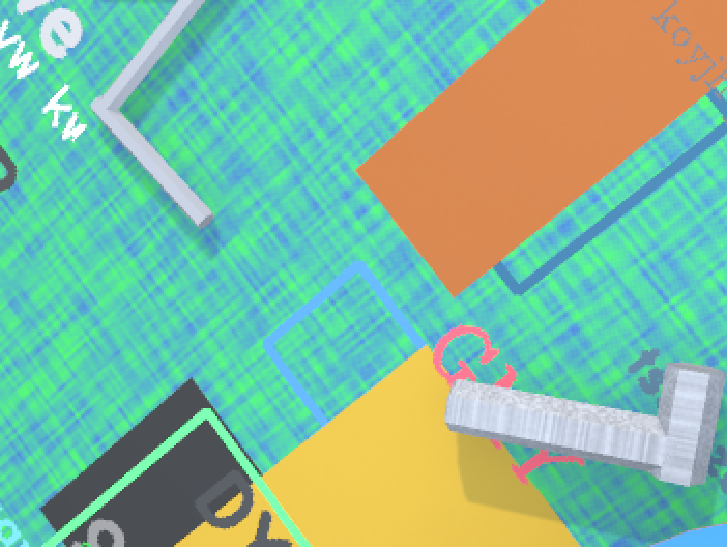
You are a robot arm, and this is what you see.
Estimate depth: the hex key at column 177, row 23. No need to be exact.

I'd estimate 182 mm.

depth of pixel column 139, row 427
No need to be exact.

193 mm from the camera.

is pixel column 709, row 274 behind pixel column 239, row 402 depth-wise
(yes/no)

No.

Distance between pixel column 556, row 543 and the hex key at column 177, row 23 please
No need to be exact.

About 103 mm.

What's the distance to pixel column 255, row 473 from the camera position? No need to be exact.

The camera is 186 mm from pixel column 255, row 473.

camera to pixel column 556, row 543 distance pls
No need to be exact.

170 mm.

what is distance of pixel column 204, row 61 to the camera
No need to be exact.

Looks like 184 mm.

